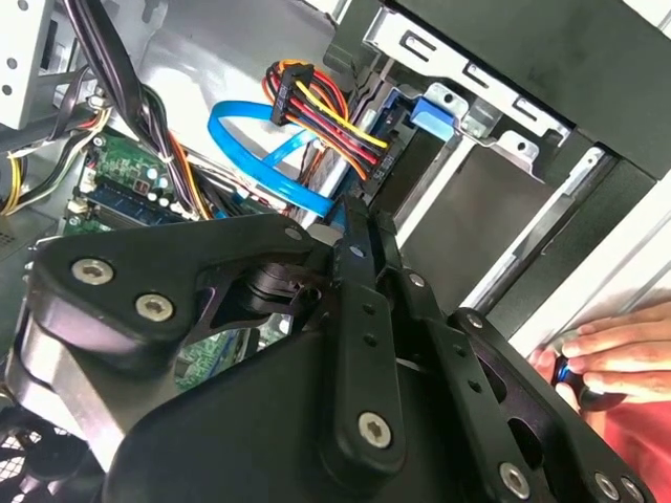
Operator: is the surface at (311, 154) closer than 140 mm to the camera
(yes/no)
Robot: No.
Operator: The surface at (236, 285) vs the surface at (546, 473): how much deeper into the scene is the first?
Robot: Measured from the camera, the surface at (236, 285) sits behind the surface at (546, 473) by 23 mm.
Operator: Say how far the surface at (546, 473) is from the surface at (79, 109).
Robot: Between the surface at (546, 473) and the surface at (79, 109), the distance is 302 mm.
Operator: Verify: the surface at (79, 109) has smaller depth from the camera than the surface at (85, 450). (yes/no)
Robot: Yes.
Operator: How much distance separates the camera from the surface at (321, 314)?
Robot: The surface at (321, 314) is at a depth of 97 mm.
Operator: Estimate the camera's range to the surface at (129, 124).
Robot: In camera coordinates, the surface at (129, 124) has a depth of 229 mm.
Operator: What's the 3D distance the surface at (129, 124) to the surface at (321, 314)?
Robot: From the surface at (129, 124) to the surface at (321, 314) it is 191 mm.
